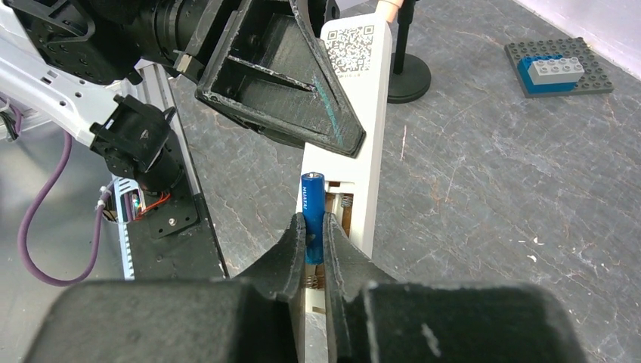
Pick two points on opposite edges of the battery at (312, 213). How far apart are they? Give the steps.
Actual span ~ 3.9 cm
Endpoints: (312, 172), (312, 264)
Apparent span = 264 - 172 = 92 px
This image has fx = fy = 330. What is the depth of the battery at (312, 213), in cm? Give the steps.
Depth = focal length * actual span / apparent span = 330 * 3.9 / 92 = 14.0 cm
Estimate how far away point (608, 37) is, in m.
0.559
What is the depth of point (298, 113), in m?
0.161
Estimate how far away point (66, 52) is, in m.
0.240
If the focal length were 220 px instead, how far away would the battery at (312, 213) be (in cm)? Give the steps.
Depth = focal length * actual span / apparent span = 220 * 3.9 / 92 = 9.3 cm
